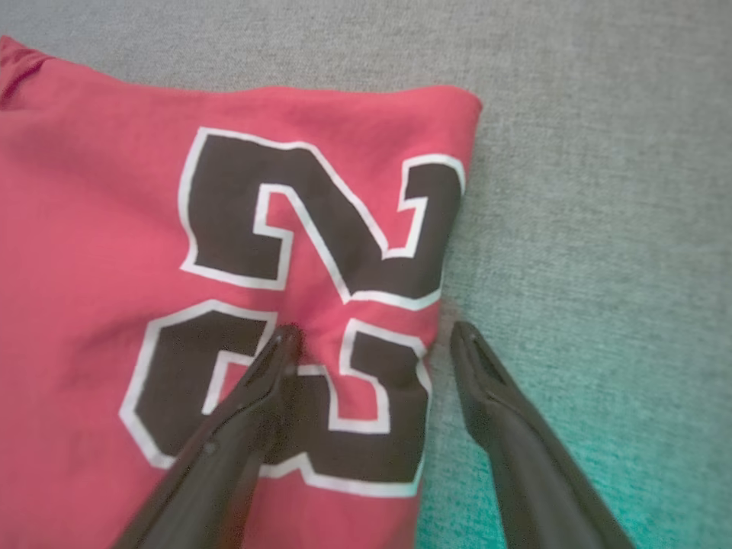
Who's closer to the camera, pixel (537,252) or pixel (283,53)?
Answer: Pixel (537,252) is closer.
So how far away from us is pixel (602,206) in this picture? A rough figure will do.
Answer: Looks like 101 millimeters.
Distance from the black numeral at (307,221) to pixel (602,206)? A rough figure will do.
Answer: That's roughly 80 millimeters.
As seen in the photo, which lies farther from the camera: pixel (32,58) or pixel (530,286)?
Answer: Pixel (32,58) is further away.
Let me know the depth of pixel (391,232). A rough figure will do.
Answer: That's 101 millimeters.
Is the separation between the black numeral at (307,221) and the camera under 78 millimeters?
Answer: No.
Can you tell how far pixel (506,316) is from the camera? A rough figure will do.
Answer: The camera is 96 millimeters from pixel (506,316).
